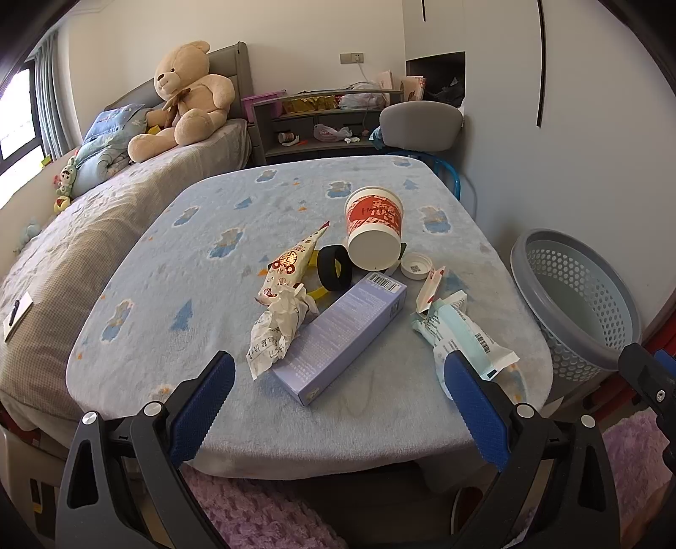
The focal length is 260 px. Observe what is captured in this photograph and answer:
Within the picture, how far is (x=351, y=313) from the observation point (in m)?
0.236

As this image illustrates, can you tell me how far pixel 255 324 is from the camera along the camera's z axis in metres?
0.224

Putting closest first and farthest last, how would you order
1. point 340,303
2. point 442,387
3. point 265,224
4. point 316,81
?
1. point 442,387
2. point 340,303
3. point 265,224
4. point 316,81

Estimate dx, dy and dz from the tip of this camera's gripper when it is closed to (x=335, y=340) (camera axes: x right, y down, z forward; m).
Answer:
(-0.003, 0.009, 0.086)

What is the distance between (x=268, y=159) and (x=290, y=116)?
38.8 centimetres

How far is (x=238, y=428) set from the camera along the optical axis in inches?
7.57

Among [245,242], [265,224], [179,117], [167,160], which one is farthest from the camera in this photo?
[179,117]

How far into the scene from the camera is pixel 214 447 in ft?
0.588

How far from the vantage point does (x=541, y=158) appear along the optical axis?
1.548 feet

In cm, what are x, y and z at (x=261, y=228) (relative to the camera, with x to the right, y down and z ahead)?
(-13.0, -10.0, 41.5)

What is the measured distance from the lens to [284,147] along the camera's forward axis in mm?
1330

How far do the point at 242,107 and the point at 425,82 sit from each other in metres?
1.213

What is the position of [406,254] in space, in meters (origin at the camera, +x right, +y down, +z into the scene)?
(0.090, -0.046, 0.341)

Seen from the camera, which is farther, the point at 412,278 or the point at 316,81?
the point at 316,81

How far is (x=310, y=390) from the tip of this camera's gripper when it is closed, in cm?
8.4

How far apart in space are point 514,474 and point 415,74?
207.9 cm

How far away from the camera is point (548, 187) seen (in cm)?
47.7

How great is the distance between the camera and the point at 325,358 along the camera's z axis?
205 millimetres

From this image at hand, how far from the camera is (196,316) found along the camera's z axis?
288 mm

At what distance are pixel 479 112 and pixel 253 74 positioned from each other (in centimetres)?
165.3

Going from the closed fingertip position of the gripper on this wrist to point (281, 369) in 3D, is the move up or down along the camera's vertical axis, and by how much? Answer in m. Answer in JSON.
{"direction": "down", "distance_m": 0.031}

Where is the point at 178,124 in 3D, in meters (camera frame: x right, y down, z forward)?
(-0.778, -0.789, 0.886)

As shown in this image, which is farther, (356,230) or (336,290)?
(336,290)

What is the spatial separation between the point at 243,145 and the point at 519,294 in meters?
1.619

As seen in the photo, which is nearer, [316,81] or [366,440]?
[366,440]

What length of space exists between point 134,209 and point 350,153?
1.137m

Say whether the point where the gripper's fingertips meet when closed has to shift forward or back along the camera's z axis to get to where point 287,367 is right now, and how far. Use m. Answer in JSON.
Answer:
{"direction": "forward", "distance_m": 0.070}
